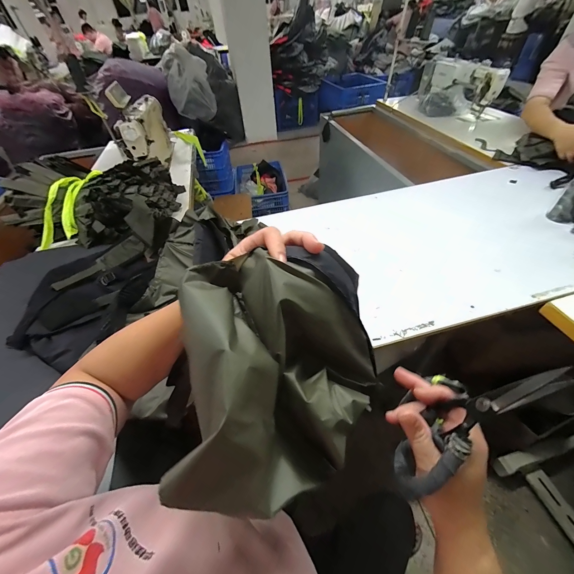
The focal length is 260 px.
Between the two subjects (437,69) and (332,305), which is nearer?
(332,305)

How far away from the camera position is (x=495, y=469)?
0.935m

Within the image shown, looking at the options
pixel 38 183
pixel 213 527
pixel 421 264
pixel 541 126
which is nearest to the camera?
pixel 213 527

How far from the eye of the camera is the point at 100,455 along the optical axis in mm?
265

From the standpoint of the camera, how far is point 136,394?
0.344m

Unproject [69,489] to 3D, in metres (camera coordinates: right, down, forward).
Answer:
(-0.174, 0.163, 0.209)

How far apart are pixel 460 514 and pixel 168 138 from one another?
1868mm

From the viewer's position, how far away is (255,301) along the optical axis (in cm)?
25.0

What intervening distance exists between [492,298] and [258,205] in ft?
5.558

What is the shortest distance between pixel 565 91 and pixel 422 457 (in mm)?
1644

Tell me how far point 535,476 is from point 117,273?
61.21 inches

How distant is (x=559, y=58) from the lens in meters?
1.045

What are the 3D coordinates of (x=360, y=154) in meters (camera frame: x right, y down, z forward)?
(0.466, -0.843, 1.652)

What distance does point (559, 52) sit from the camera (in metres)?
1.039

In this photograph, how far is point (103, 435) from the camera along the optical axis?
0.270 m

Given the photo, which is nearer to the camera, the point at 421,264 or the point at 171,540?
the point at 171,540

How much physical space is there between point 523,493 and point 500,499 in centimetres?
7.7

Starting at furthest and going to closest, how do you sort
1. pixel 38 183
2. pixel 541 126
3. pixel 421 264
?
1. pixel 541 126
2. pixel 38 183
3. pixel 421 264

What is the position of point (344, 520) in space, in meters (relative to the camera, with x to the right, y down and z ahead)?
(0.141, 0.577, 0.644)

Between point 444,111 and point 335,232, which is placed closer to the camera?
point 335,232

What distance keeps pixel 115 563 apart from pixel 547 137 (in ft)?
5.166

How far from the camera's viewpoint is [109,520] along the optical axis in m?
0.208

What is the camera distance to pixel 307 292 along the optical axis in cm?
24.1
